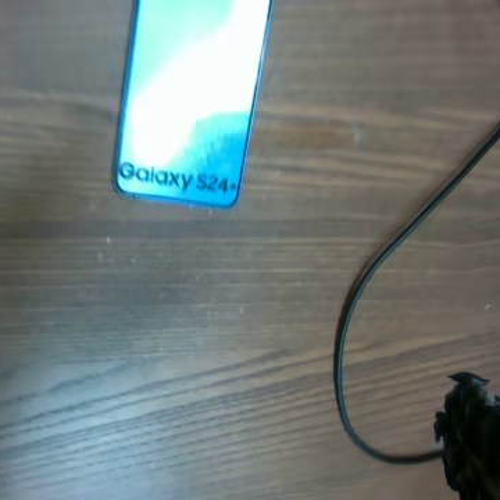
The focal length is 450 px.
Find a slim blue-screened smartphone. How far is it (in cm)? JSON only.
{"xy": [197, 36], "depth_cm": 24.7}
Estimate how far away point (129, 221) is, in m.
0.272
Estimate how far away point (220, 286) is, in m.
0.293
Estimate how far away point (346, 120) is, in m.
0.285
